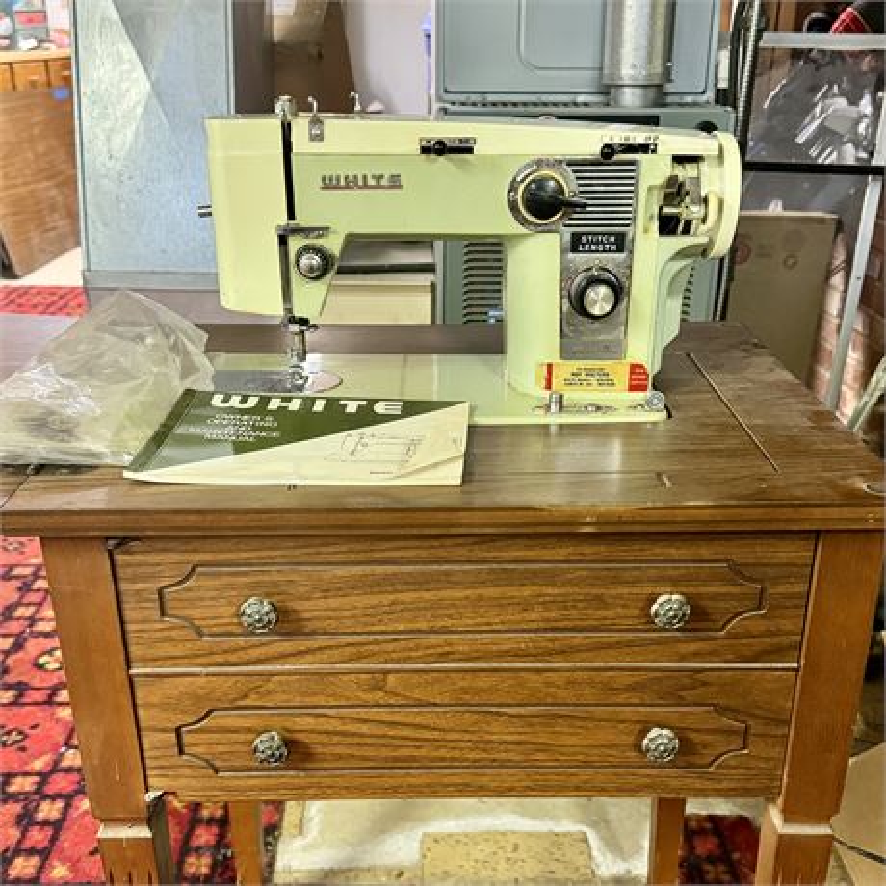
How much distance lies between the cabinet drawer @ (x=461, y=599) and the silver dial on machine @ (x=596, y=293), point to point in centimeters? Just the number.
Answer: 25.3
Which thing is bigger actually, the instruction manual booklet @ (x=305, y=440) or the sewing machine @ (x=480, y=185)?
Answer: sewing machine
So how far away from us is the sewing machine @ (x=480, y=185) in this picture in centimeters? Just the number.
Answer: 110.9
What does the silver dial on machine @ (x=596, y=293) measure across in centimeters? Just the number.
Answer: 4.0
What is the longest measurement of the cabinet drawer @ (x=461, y=599) in centimeters? Just the number.
Answer: 45.8
For the log: distance between the sewing machine @ (x=480, y=185) and the cardboard box @ (x=782, y=280) in centimeters? Just the number.
Answer: 101.6
which one closer to camera, the silver dial on machine @ (x=596, y=293) or the cardboard box @ (x=782, y=280)?
Answer: silver dial on machine
